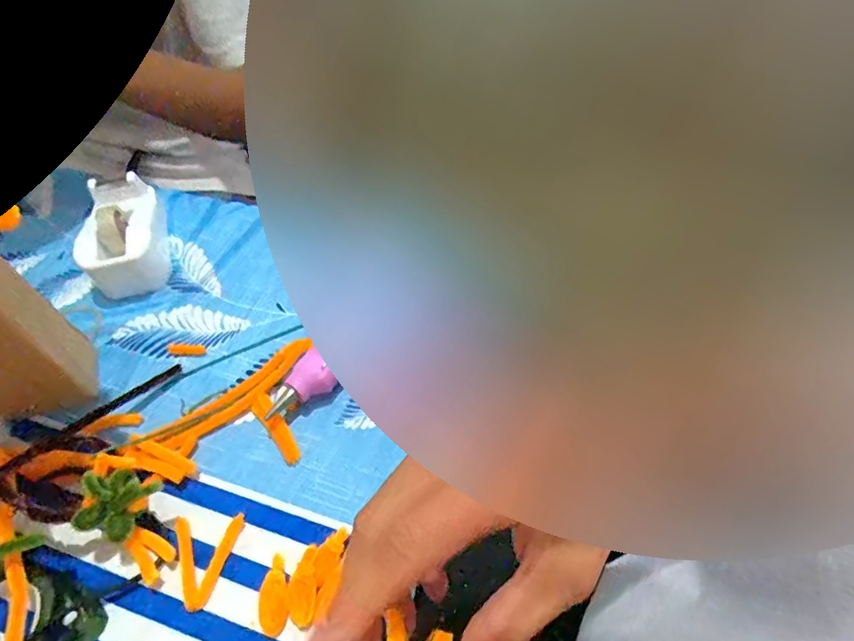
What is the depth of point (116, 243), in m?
0.367
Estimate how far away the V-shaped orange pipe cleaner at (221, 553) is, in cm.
28.8
